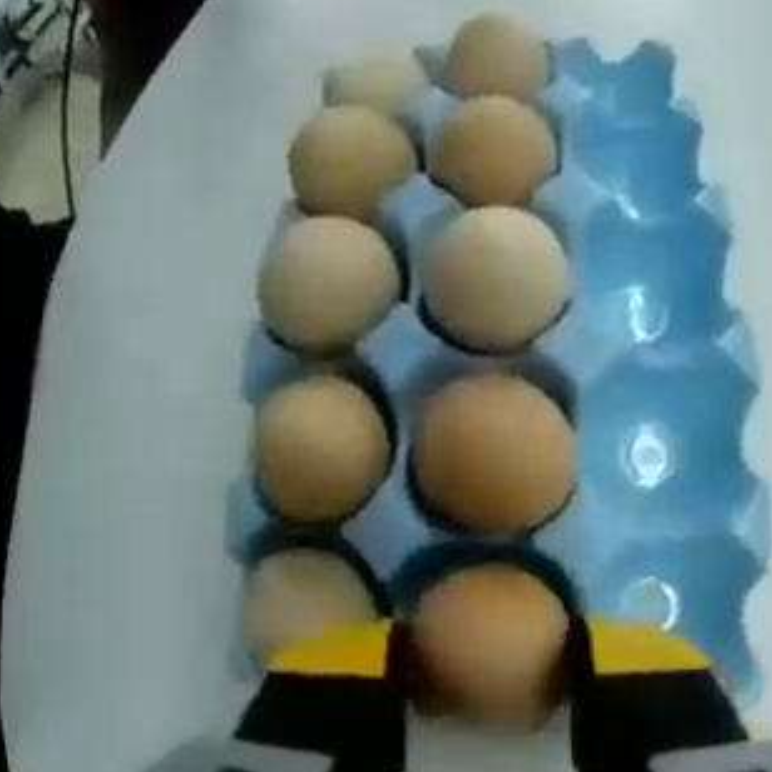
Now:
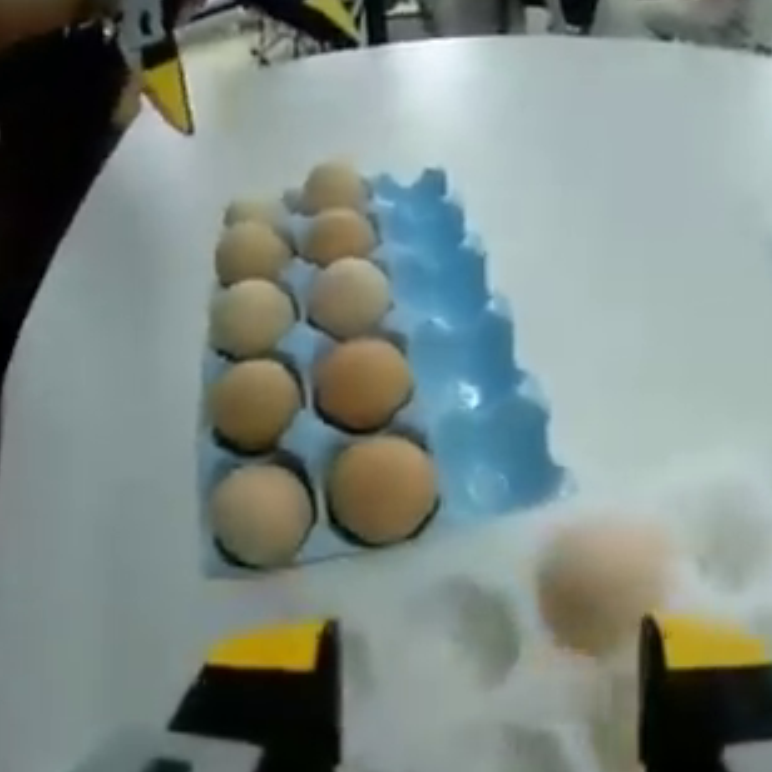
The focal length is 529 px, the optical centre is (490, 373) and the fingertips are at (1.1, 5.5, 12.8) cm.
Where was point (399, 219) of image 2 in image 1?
[597, 118]
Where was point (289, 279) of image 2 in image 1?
[401, 215]
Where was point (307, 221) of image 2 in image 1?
[447, 108]
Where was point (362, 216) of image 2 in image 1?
[534, 114]
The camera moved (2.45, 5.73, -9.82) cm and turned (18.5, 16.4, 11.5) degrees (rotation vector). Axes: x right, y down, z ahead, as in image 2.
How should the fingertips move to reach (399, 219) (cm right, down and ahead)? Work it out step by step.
In image 1: (597, 118)
Lens distortion: too large to triangulate
Depth ≈ 29.1 cm
Right of the camera ≈ -5.2 cm
Down from the camera ≈ -8.8 cm
From the fingertips = (right, down, depth) − fingertips = (-5.2, -8.8, 29.1) − (1.1, 5.5, 12.8) = (-6.3, -14.3, 16.3) cm
Would closing now pinch that exact spot? no
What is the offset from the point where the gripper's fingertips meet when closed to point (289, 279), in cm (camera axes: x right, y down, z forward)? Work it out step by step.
In image 1: (401, 215)
Lens distortion: small
Without the rotation = (401, 215) rotated by (-18.5, -16.4, -11.5) degrees = (224, 422)
Parallax in y = 422 − 279 = 143 px
Pixels from centre = 422 − 373 = 49 px
Depth = (focal length × move down − pixels from centre × move ahead) ÷ parallax = (529 × 5.73 − 49 × (-9.82)) ÷ 143 = (3031.17 − (-481.18)) ÷ 143 = 3512.35 ÷ 143 = 24.6 cm
Right of the camera ≈ -9.9 cm
Down from the camera ≈ -4.6 cm
From the fingertips = (right, down, depth) − fingertips = (-9.9, -4.6, 24.6) − (1.1, 5.5, 12.8) = (-11.0, -10.1, 11.8) cm
Would closing now pinch that exact spot? no
